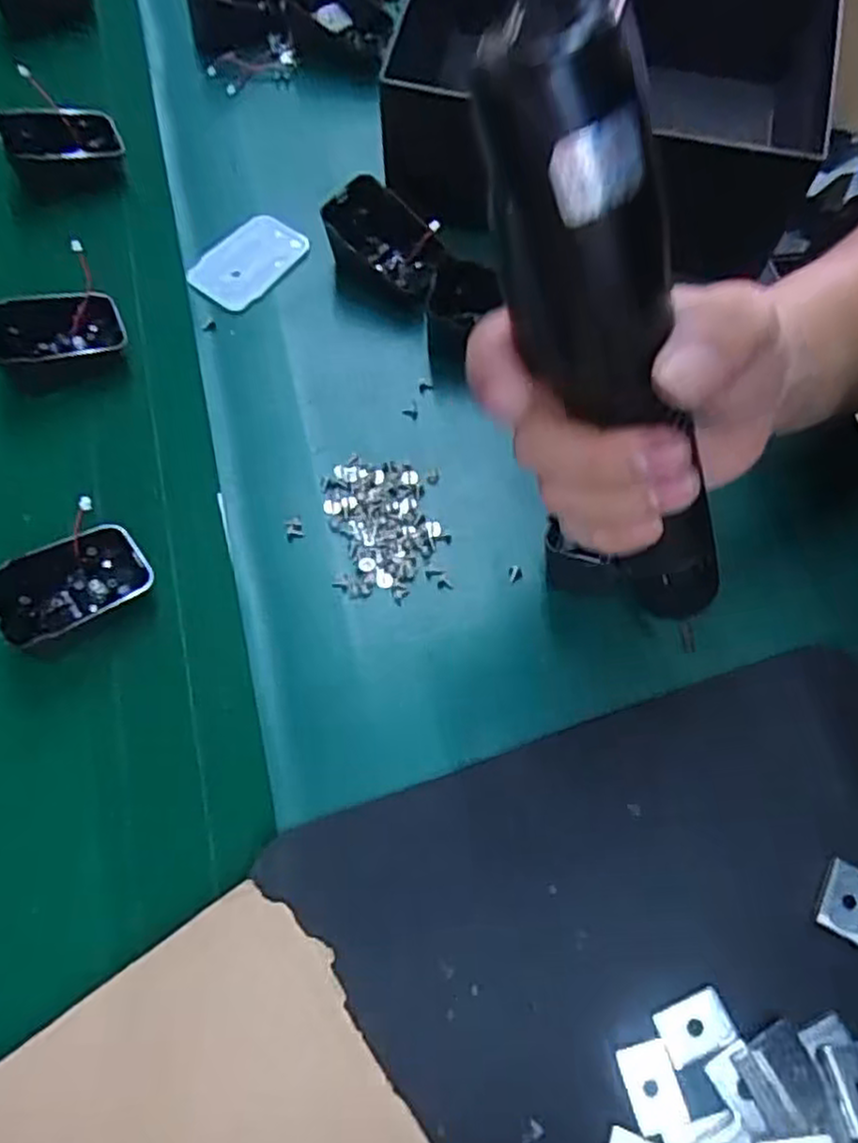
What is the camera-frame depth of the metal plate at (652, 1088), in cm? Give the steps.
Opposite edges: (637, 1043), (668, 1136)
True size parallel to the image plane ≈ 3.7 cm
Size in pixels = sqrt((668 - 637)^2 + (1136 - 1043)^2) = 98 px
Focal length ≈ 730 px
Distance from the camera = focal length * true size / size in pixels = 730 * 3.7 / 98 = 27.6 cm
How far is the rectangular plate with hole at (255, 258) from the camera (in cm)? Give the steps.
Opposite edges: (208, 300), (287, 225)
True size parallel to the image plane ≈ 6.5 cm
Size in pixels = sqrt((287 - 208)^2 + (300 - 225)^2) = 109 px
Distance from the camera = focal length * true size / size in pixels = 730 * 6.5 / 109 = 43.5 cm
